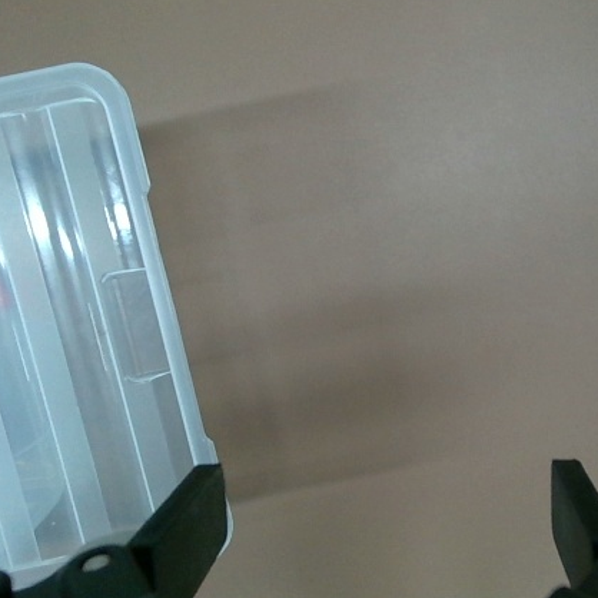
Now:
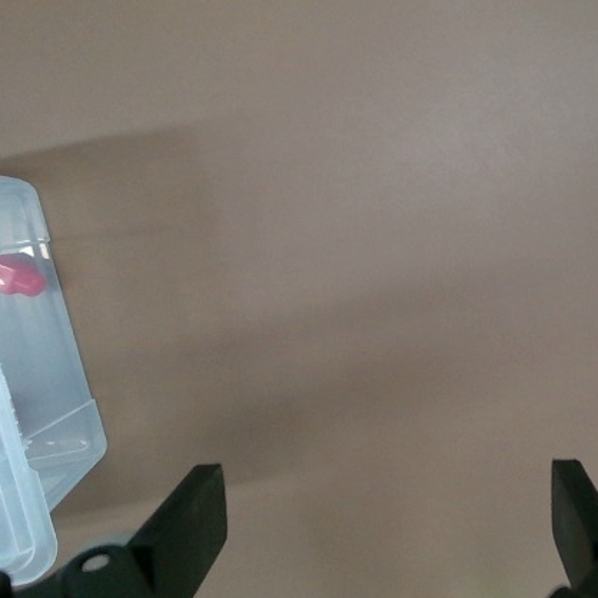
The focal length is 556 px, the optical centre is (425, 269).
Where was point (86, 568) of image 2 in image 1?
on the gripper
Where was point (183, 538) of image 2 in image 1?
on the gripper
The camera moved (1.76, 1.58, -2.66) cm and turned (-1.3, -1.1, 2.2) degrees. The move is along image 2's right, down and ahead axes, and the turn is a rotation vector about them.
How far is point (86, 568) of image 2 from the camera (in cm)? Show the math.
Match in image 1: it moves with the camera, so can't triangulate
Depth: about 10.1 cm
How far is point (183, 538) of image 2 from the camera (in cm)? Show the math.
Match in image 1: it moves with the camera, so can't triangulate
Depth: about 12.5 cm
